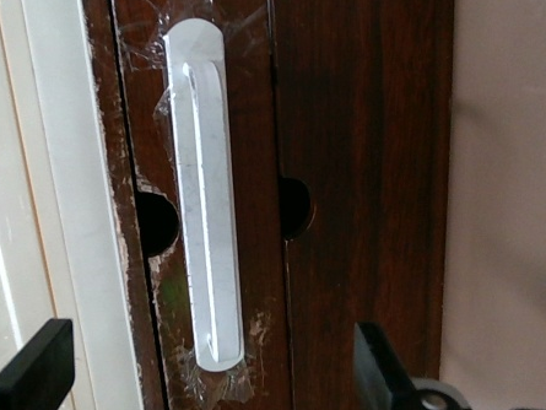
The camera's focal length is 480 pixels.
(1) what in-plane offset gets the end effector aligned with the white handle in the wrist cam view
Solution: 0.3in to the left; 0.2in up
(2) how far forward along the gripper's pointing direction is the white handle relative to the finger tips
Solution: ~3.0in
